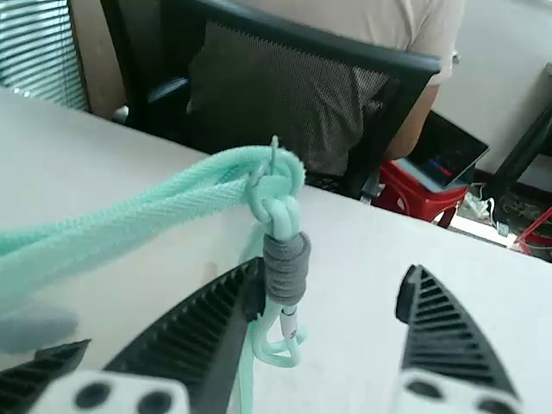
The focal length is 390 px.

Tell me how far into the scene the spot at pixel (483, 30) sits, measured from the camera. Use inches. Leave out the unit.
77.4
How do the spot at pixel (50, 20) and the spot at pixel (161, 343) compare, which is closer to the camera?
spot at pixel (161, 343)
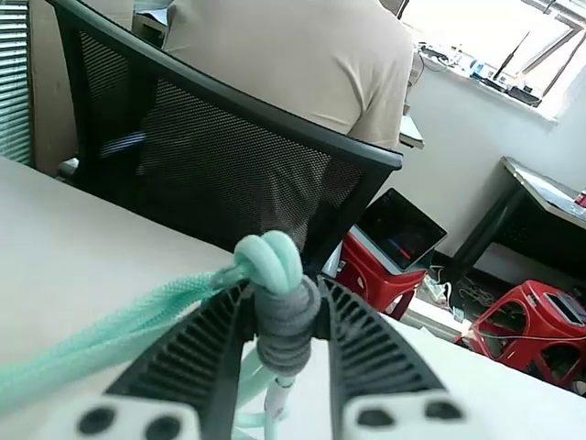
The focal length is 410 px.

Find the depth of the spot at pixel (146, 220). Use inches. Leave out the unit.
20.5
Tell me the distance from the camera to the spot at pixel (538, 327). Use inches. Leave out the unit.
69.9
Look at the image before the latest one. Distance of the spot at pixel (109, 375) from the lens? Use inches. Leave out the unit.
3.1
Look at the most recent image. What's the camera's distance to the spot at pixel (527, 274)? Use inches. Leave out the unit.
100.0
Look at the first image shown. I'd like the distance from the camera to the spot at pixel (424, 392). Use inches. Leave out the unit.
2.9
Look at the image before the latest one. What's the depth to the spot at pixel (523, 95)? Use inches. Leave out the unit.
83.5
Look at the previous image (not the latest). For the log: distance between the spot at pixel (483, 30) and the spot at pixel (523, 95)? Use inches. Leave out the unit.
17.2
